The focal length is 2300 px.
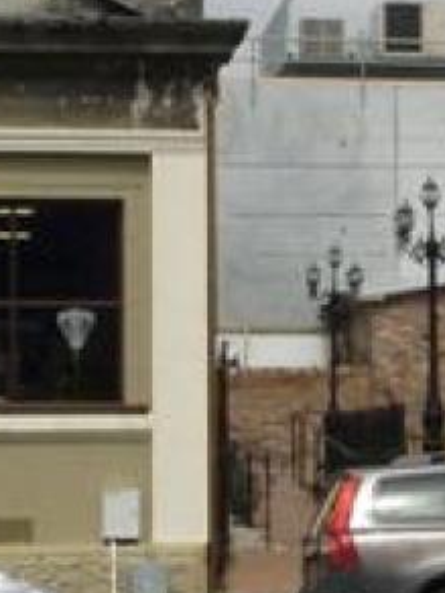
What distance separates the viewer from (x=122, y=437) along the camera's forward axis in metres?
21.7

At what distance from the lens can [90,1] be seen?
21912 mm

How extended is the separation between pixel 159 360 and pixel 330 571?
561 cm

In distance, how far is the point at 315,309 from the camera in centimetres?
6070

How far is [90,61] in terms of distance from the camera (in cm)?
2176

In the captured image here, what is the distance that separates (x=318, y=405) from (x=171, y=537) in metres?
25.0

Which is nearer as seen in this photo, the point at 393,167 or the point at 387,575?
the point at 387,575

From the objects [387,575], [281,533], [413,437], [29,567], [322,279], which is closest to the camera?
[387,575]

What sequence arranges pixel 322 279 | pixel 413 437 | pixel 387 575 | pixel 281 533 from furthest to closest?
pixel 322 279, pixel 413 437, pixel 281 533, pixel 387 575

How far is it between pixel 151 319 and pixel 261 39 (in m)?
49.1

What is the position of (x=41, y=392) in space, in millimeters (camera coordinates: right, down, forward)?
(-1703, 908, 21861)

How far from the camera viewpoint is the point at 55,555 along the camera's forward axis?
2146cm

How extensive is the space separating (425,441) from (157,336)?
14.3 metres

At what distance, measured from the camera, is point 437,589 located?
16282 millimetres

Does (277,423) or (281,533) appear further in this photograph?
(277,423)

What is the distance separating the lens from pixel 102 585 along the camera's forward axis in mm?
21532

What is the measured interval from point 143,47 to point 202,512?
441 cm

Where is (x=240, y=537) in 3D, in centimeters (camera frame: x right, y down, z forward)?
(26, 334, 3218)

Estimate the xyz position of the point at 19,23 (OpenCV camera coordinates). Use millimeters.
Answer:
(-1896, -2549, 21495)

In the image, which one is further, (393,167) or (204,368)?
(393,167)

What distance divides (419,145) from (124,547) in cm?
4301

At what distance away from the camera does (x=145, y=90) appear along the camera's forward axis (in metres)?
21.8

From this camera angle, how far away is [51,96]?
21807 millimetres
